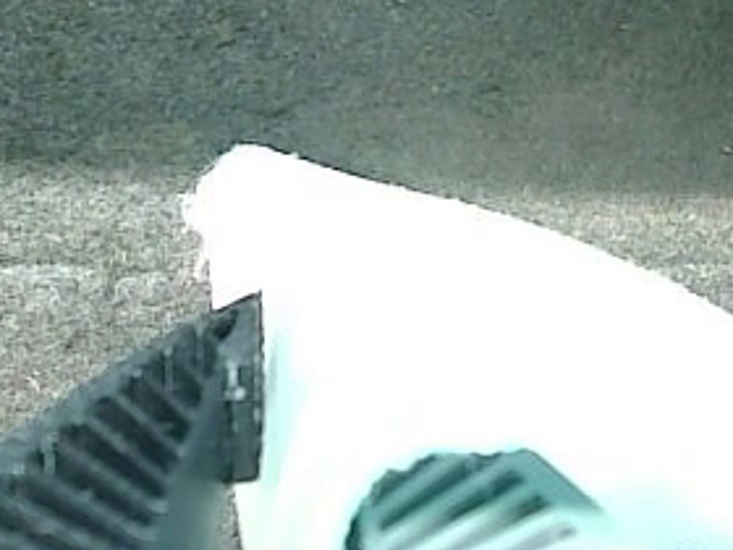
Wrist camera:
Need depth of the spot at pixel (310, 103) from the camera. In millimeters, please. 229 millimeters.
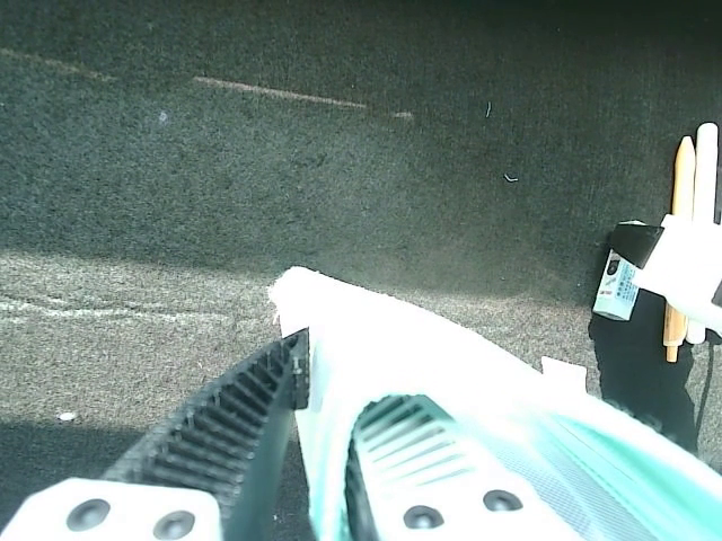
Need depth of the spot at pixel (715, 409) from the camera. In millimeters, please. 275 millimeters.
